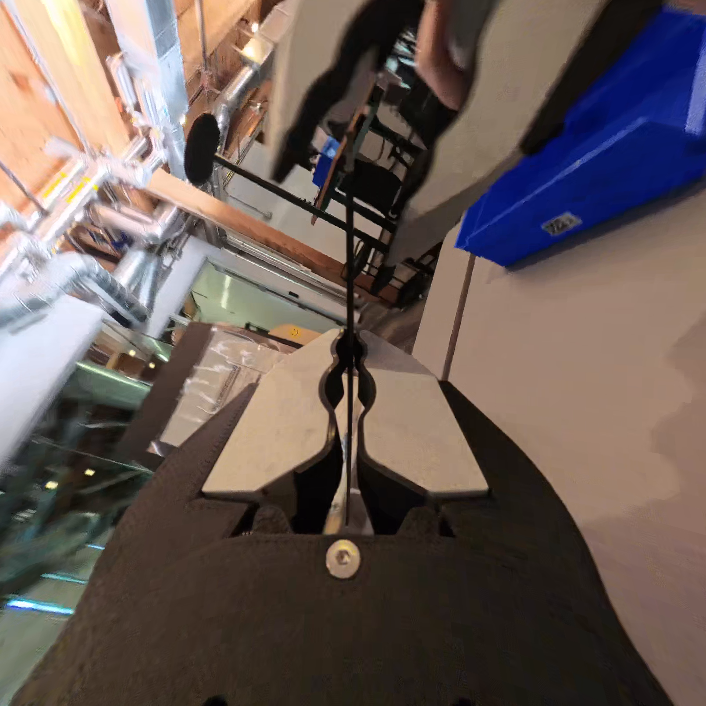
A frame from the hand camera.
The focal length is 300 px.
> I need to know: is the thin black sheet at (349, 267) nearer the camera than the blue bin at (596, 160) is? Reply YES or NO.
YES
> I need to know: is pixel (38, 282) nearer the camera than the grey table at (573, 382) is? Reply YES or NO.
NO
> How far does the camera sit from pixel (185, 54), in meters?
3.210 m
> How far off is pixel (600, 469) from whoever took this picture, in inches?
10.8 in
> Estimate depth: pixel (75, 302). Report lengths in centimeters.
234.6 cm
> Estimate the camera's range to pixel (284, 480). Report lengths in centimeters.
6.5 cm
